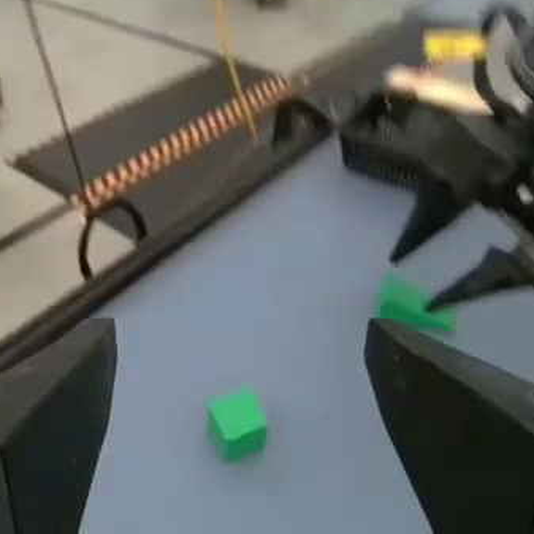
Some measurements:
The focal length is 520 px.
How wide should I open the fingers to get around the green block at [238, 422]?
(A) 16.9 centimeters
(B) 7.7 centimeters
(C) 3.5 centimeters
C
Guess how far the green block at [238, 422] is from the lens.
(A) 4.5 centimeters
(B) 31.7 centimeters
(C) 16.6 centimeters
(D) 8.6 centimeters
B
